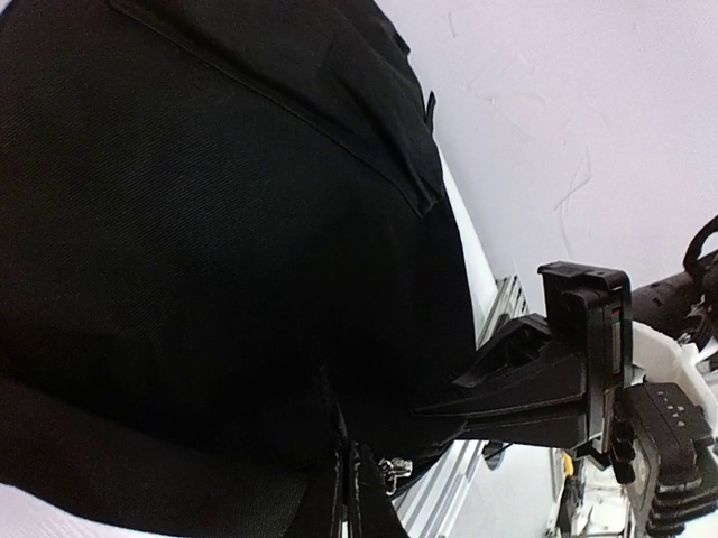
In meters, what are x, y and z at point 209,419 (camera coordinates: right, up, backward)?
(-0.056, -0.063, -0.138)

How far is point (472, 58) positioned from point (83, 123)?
580 mm

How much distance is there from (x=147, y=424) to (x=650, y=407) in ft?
0.57

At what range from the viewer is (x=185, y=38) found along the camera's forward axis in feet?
0.47

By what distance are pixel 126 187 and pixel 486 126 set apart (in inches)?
22.24

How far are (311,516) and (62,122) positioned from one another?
0.495 ft

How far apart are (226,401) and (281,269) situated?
0.07m

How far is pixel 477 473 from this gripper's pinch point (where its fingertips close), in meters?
0.41

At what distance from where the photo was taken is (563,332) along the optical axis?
153 millimetres

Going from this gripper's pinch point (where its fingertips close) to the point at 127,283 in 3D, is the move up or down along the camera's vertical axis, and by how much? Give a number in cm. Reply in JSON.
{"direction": "up", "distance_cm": 4.4}

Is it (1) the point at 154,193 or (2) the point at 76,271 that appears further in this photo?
(1) the point at 154,193

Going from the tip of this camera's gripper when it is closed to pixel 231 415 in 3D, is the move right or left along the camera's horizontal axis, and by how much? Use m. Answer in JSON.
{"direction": "left", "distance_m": 0.049}

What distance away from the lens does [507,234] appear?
621 mm

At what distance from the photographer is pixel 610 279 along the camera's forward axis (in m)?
0.14

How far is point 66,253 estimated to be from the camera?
11.4cm

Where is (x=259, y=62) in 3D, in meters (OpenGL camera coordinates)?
(-0.045, 0.099, -0.169)

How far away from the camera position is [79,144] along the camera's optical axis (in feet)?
0.38

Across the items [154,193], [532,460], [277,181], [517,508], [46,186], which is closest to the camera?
[46,186]

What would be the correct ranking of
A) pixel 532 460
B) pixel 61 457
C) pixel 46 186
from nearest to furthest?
pixel 61 457, pixel 46 186, pixel 532 460

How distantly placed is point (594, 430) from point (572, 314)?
0.06 metres

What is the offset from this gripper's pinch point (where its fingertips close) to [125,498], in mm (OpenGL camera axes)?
(-68, -20, 7)

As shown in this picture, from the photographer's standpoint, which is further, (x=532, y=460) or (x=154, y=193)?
(x=532, y=460)

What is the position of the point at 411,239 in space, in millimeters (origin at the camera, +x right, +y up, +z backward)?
(41, 15, -249)

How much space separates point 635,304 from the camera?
6.29 inches

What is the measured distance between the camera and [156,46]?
13.4 cm

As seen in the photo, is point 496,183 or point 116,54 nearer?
point 116,54

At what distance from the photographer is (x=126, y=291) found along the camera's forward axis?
0.430ft
